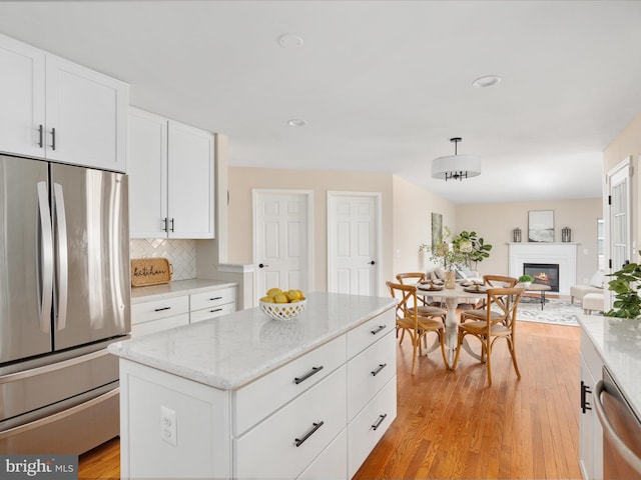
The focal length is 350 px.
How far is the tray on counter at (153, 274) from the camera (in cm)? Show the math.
Edges: (130, 272), (172, 272)
Real span ≈ 37.4 cm
Span in the image = 172 − 130 = 42 px
Depth = focal length × real span ÷ span in the image = 350 × 37.4 ÷ 42 = 311.7 cm
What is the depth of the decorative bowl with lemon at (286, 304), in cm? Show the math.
Edges: (259, 302), (306, 302)
Real span ≈ 22.7 cm
Span in the image = 306 − 259 = 47 px
Depth = focal length × real span ÷ span in the image = 350 × 22.7 ÷ 47 = 169.0 cm
